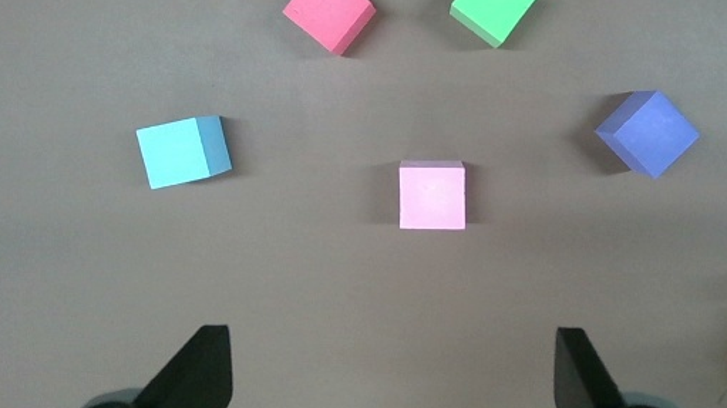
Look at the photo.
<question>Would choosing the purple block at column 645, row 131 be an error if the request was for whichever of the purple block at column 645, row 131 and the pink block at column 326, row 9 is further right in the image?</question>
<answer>No</answer>
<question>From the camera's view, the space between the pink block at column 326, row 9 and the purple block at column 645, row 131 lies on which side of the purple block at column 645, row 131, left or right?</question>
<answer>Left</answer>
